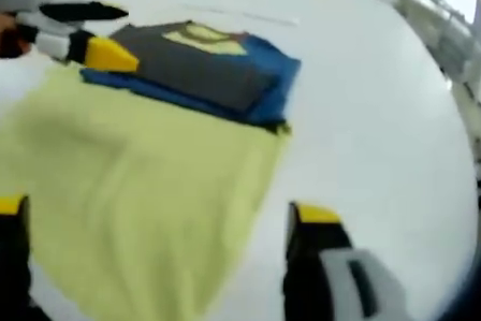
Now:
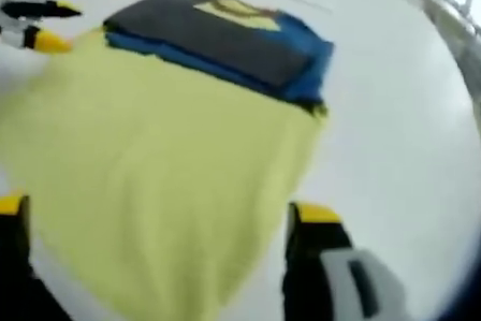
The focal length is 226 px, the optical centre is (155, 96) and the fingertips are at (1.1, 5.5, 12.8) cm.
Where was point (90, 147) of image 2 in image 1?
[71, 178]
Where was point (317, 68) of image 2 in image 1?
[281, 87]
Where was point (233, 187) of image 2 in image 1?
[201, 210]
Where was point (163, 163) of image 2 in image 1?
[137, 190]
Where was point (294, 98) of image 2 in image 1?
[258, 120]
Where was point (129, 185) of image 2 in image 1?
[107, 209]
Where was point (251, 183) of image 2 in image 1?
[218, 205]
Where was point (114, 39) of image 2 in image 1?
[88, 74]
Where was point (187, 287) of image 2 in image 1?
[166, 301]
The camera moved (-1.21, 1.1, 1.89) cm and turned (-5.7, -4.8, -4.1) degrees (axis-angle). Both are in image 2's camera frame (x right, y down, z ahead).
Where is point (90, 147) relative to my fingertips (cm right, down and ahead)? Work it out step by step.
Same point in image 1: (71, 178)
Lens distortion: too large to triangulate
Depth ≈ 19.9 cm
Right of the camera ≈ -5.9 cm
Down from the camera ≈ 4.7 cm
Offset = (right, down, depth) - fingertips = (-5.9, 4.7, 19.9) - (1.1, 5.5, 12.8) = (-7.0, -0.8, 7.1) cm
Between the fingers? no
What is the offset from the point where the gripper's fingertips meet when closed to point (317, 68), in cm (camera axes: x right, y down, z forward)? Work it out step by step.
Same point in image 1: (281, 87)
Lens distortion: too large to triangulate
Depth ≈ 21.0 cm
Right of the camera ≈ 18.6 cm
Down from the camera ≈ -3.3 cm
Offset = (right, down, depth) - fingertips = (18.6, -3.3, 21.0) - (1.1, 5.5, 12.8) = (17.5, -8.8, 8.2) cm
Between the fingers? no
